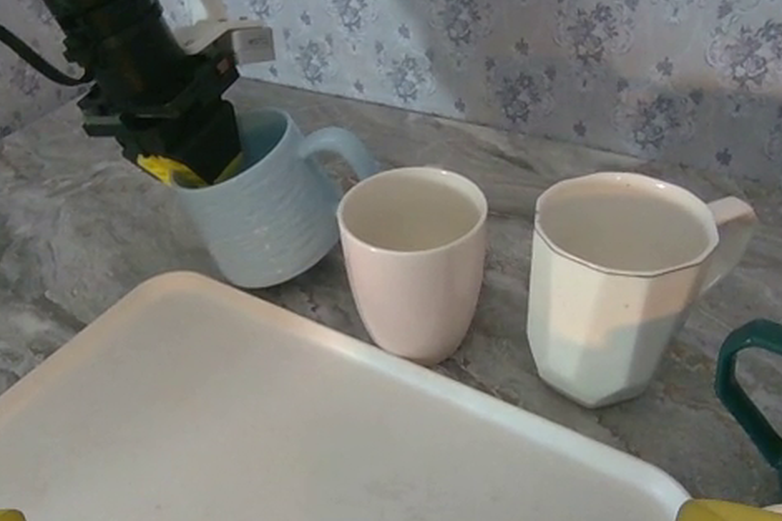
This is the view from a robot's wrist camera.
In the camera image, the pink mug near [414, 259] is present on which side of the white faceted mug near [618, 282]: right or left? left
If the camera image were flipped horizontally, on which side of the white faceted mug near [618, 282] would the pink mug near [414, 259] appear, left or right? right
